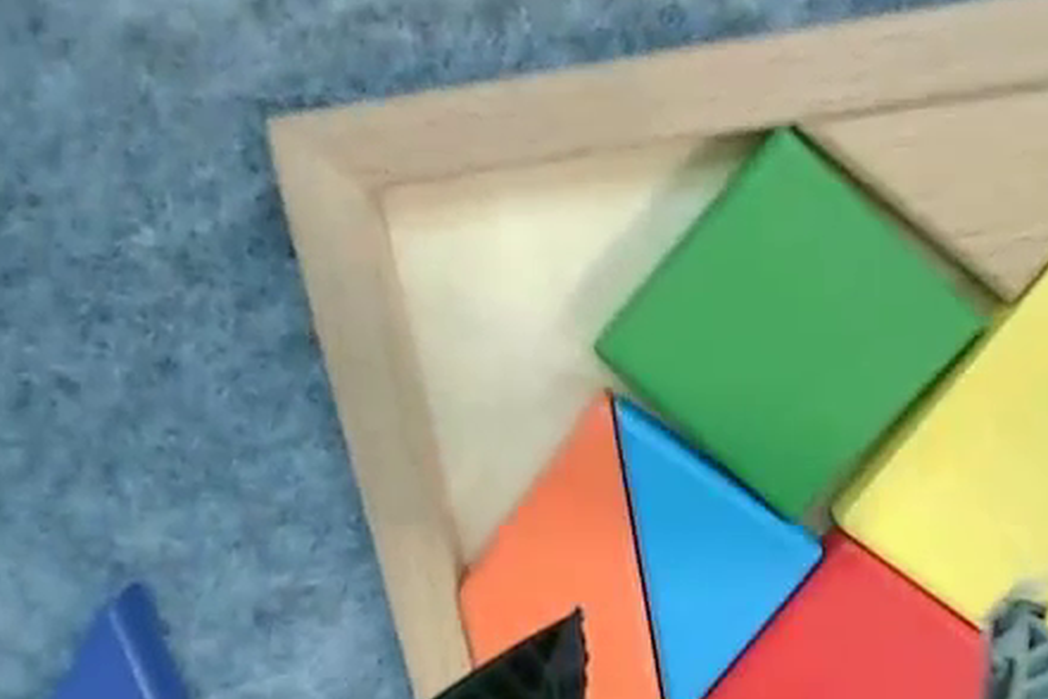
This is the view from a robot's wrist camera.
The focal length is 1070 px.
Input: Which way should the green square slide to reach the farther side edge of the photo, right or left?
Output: left
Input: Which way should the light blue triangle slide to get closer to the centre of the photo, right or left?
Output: left
